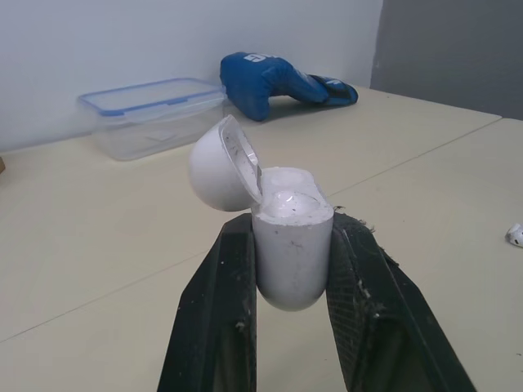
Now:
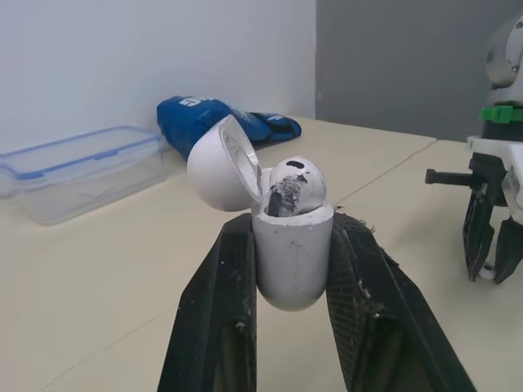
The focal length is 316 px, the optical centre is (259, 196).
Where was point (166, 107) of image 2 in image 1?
[229, 62]
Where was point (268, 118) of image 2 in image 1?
[326, 82]
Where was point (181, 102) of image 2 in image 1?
[245, 57]
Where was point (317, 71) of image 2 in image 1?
[381, 37]
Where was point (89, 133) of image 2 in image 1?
[158, 81]
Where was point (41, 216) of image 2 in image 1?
[117, 152]
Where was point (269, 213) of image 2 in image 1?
moved
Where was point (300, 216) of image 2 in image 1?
moved
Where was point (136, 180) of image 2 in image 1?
[199, 129]
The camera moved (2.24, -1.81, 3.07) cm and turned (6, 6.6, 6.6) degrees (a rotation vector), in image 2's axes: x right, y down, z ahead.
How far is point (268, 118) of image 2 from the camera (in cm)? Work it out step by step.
Match in image 1: (326, 82)
Lens distortion: small
With the camera's turn undone = (326, 82) rotated by (-6, -6.6, -6.6) degrees = (276, 115)
Disparity in x = 276 − 268 = 8 px, too small to triangulate
Depth ≈ 67.6 cm
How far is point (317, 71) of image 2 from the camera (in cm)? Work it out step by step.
Match in image 1: (381, 37)
Lens distortion: small
With the camera's turn undone = (381, 37) rotated by (-6, -6.6, -6.6) degrees = (321, 71)
Disparity in x = 321 − 317 = 4 px, too small to triangulate
Depth ≈ 90.2 cm
